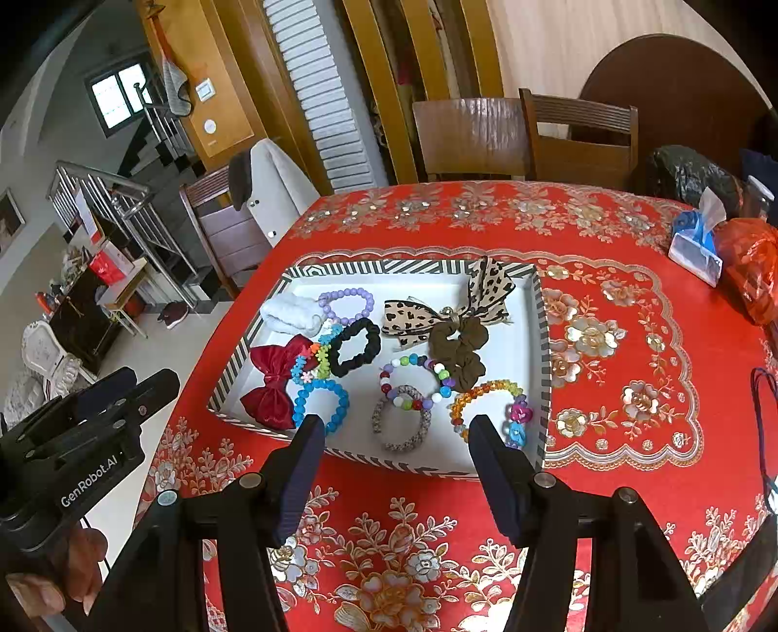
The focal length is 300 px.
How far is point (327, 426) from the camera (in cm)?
27.3
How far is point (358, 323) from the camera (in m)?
0.340
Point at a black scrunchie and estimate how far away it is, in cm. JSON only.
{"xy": [339, 369], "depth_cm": 30.7}
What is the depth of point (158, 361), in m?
1.694
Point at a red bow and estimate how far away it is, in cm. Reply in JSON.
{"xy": [268, 402], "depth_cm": 28.8}
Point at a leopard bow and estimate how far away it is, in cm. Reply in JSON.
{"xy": [409, 321], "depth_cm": 29.1}
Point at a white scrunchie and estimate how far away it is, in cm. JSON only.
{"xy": [285, 312], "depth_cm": 34.1}
